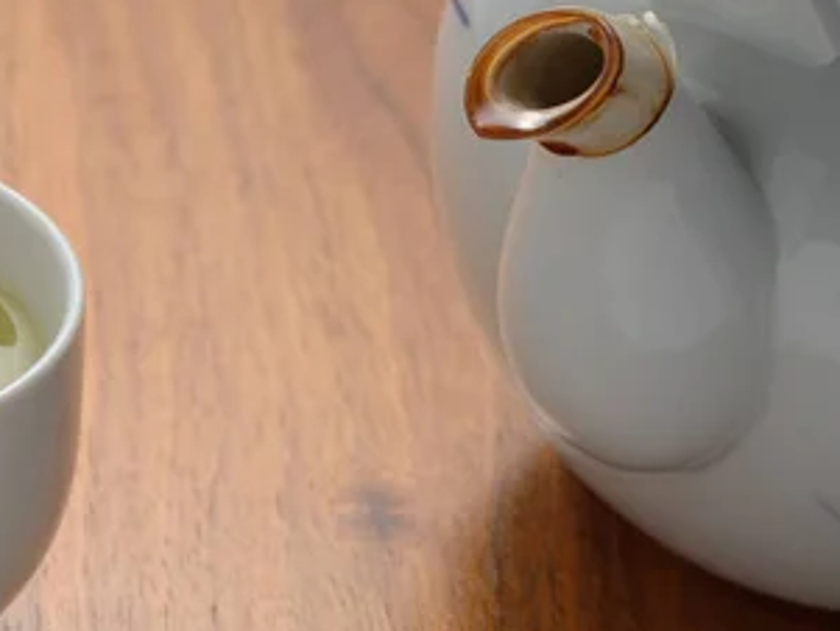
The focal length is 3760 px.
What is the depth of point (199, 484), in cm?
63.8
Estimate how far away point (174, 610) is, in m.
0.611
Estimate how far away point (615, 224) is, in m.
0.538
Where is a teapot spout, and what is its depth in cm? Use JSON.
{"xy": [626, 244], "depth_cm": 53.9}
